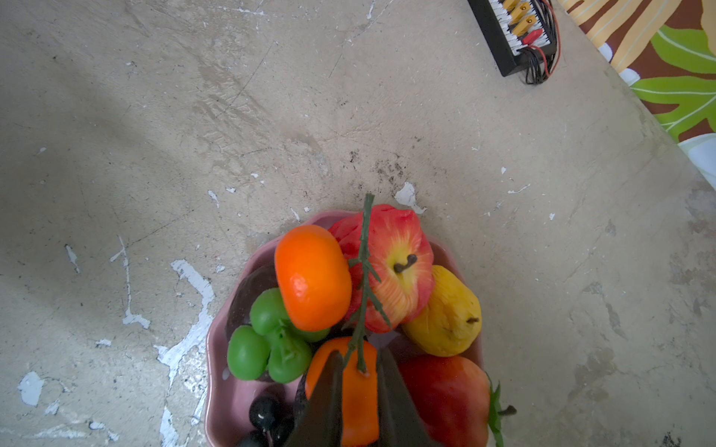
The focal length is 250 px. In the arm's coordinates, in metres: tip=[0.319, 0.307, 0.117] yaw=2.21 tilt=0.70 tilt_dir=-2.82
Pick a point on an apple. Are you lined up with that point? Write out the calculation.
Apple: pixel (402, 271)
Where the gripper would land if it went straight down: (349, 354)
Offset right in the image ≈ 0.031 m
Offset up in the image ≈ 0.035 m
Image right, in the arm's axes = (cos(yaw), sin(yaw)) = (cos(2.21), sin(2.21)) = (-0.597, 0.803)
Image up, in the arm's axes = (-sin(yaw), cos(yaw)) = (-0.803, -0.597)
Move = offset right × image right + offset up × image up = 0.031 × (-0.597, 0.803) + 0.035 × (-0.803, -0.597) = (-0.047, 0.004) m
New position = tip + move = (0.319, 0.307) + (-0.047, 0.004) = (0.272, 0.311) m
Distance to move = √((-0.047)² + 0.004²) = 0.047 m
Lined up (within 0.02 m)? 0.047 ≥ 0.02, so no
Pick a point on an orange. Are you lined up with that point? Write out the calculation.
Orange: pixel (358, 398)
Where the gripper would land if it went straight down: (349, 354)
Offset right in the image ≈ 0.004 m
Offset up in the image ≈ -0.015 m
Image right, in the arm's axes = (cos(yaw), sin(yaw)) = (cos(2.21), sin(2.21)) = (-0.597, 0.803)
Image up, in the arm's axes = (-sin(yaw), cos(yaw)) = (-0.803, -0.597)
Move = offset right × image right + offset up × image up = 0.004 × (-0.597, 0.803) + (-0.015) × (-0.803, -0.597) = (0.010, 0.012) m
New position = tip + move = (0.319, 0.307) + (0.010, 0.012) = (0.329, 0.319) m
Distance to move = √(0.010² + 0.012²) = 0.016 m
Lined up (within 0.02 m)? 0.016 < 0.02, so yes
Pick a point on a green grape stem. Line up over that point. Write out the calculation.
Green grape stem: pixel (367, 270)
Where the gripper would land if it went straight down: (349, 354)
Offset right in the image ≈ 0.009 m
Offset up in the image ≈ 0.034 m
Image right, in the arm's axes = (cos(yaw), sin(yaw)) = (cos(2.21), sin(2.21)) = (-0.597, 0.803)
Image up, in the arm's axes = (-sin(yaw), cos(yaw)) = (-0.803, -0.597)
Move = offset right × image right + offset up × image up = 0.009 × (-0.597, 0.803) + 0.034 × (-0.803, -0.597) = (-0.033, -0.013) m
New position = tip + move = (0.319, 0.307) + (-0.033, -0.013) = (0.286, 0.294) m
Distance to move = √((-0.033)² + (-0.013)²) = 0.035 m
Lined up before the move (within 0.02 m)? 0.035 ≥ 0.02, so no
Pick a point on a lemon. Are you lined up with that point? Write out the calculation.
Lemon: pixel (446, 313)
Where the gripper would land if it went straight down: (349, 354)
Offset right in the image ≈ 0.067 m
Offset up in the image ≈ 0.011 m
Image right, in the arm's axes = (cos(yaw), sin(yaw)) = (cos(2.21), sin(2.21)) = (-0.597, 0.803)
Image up, in the arm's axes = (-sin(yaw), cos(yaw)) = (-0.803, -0.597)
Move = offset right × image right + offset up × image up = 0.067 × (-0.597, 0.803) + 0.011 × (-0.803, -0.597) = (-0.049, 0.047) m
New position = tip + move = (0.319, 0.307) + (-0.049, 0.047) = (0.270, 0.354) m
Distance to move = √((-0.049)² + 0.047²) = 0.068 m
Lined up (within 0.02 m)? 0.068 ≥ 0.02, so no
